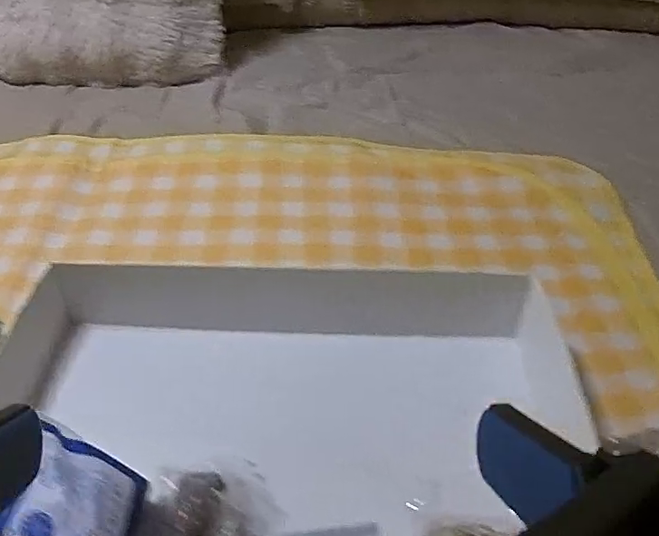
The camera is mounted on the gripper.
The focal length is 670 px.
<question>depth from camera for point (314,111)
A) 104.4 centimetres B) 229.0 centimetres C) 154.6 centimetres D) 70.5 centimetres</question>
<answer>D) 70.5 centimetres</answer>
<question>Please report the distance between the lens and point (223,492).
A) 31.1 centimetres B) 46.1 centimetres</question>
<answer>A) 31.1 centimetres</answer>
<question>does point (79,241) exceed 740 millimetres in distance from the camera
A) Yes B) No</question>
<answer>B) No</answer>
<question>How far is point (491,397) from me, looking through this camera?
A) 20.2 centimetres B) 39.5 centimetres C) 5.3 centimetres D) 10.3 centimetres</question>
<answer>B) 39.5 centimetres</answer>
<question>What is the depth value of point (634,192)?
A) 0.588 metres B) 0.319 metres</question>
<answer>A) 0.588 metres</answer>
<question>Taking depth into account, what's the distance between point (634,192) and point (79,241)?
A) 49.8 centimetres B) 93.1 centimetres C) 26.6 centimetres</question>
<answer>A) 49.8 centimetres</answer>
